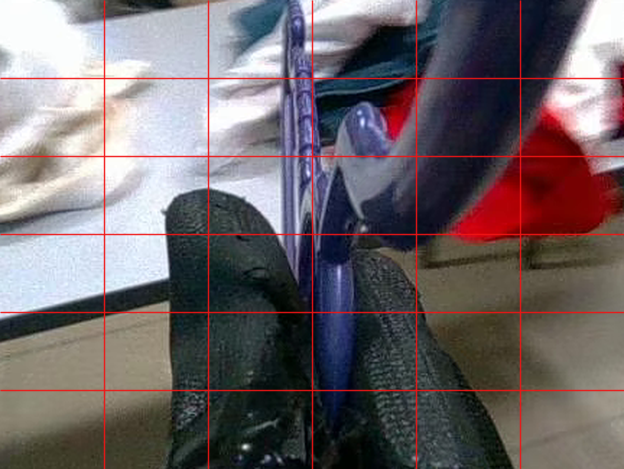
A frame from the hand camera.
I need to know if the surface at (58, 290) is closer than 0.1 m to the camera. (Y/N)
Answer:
N
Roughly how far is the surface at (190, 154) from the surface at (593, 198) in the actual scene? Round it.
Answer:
~0.27 m
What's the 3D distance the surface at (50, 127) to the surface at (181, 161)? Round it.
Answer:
~0.10 m
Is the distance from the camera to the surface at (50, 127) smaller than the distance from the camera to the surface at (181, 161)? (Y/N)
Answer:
Y
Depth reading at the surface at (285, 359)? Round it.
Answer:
~0.06 m
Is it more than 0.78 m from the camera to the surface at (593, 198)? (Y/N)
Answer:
N
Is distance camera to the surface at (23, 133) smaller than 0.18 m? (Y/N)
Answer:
N
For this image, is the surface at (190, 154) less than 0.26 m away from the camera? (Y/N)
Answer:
N
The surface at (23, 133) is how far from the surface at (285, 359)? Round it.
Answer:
~0.36 m
